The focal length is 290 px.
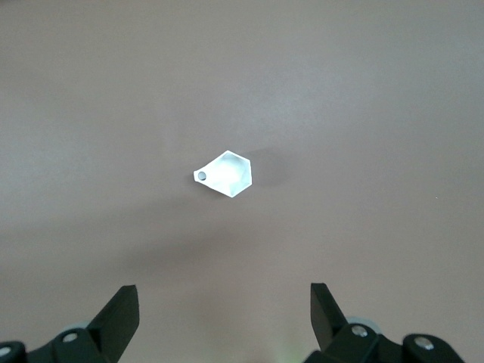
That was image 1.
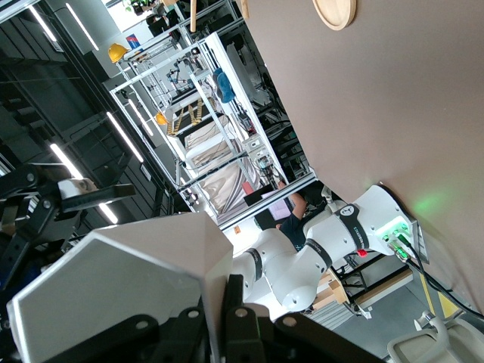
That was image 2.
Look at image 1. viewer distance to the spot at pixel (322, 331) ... 126 millimetres
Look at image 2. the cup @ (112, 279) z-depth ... 156 millimetres
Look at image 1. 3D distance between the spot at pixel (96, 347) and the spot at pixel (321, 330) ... 90 millimetres
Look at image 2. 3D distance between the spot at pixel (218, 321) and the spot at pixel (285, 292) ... 703 millimetres
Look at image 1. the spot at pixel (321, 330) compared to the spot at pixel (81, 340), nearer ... the spot at pixel (81, 340)
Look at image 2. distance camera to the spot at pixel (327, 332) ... 103 millimetres
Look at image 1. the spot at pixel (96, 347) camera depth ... 103 millimetres
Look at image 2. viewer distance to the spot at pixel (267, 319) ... 120 millimetres
